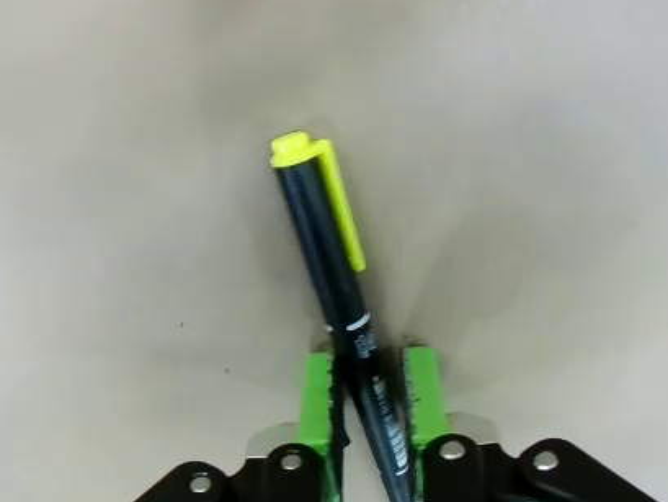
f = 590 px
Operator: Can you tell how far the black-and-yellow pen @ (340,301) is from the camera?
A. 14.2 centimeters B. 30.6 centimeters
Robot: A
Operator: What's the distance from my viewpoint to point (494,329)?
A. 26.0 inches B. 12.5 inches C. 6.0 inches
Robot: C
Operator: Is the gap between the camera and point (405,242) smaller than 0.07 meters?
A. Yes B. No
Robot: B
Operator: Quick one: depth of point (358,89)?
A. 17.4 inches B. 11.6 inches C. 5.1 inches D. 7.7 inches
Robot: C
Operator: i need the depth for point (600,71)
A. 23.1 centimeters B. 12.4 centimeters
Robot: B
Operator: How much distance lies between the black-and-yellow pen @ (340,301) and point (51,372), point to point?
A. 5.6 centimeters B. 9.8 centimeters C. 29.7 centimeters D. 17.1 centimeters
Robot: B
